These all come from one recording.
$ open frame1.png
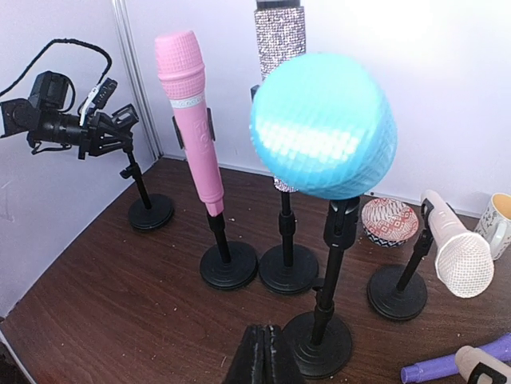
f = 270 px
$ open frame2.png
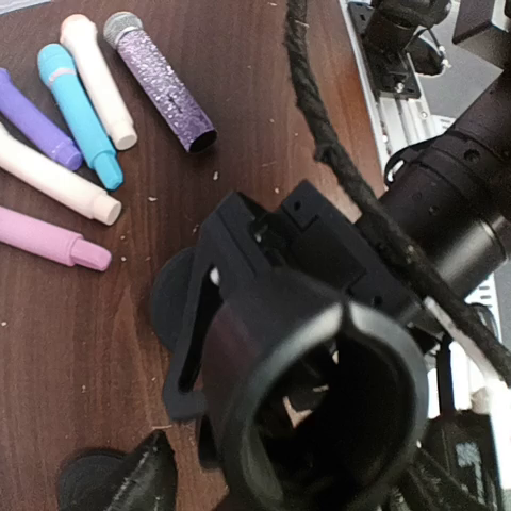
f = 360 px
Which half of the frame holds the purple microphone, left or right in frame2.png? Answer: left
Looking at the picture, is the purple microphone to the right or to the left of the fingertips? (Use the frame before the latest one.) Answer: right
